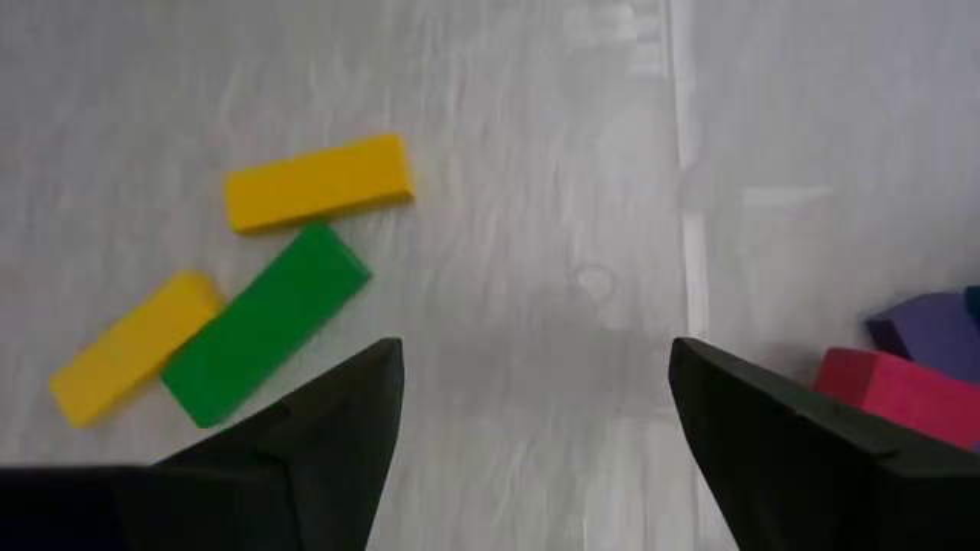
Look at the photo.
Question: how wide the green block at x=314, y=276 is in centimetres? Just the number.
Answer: 3.2

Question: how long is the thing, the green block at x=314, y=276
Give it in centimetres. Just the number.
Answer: 9.3

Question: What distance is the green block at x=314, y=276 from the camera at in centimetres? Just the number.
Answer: 19.8

